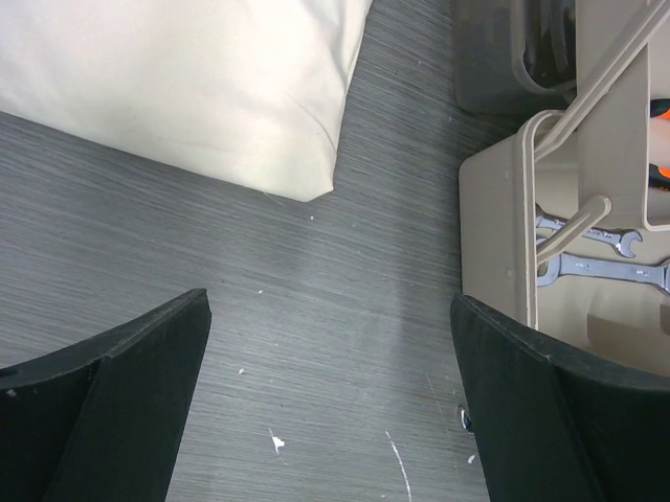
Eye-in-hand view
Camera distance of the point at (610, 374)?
7.5cm.
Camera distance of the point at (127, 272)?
30.1cm.
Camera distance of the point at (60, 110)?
25.6cm.
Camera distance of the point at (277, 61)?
28.7cm.
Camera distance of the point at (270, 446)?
33.7cm.
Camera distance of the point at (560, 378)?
7.8cm.
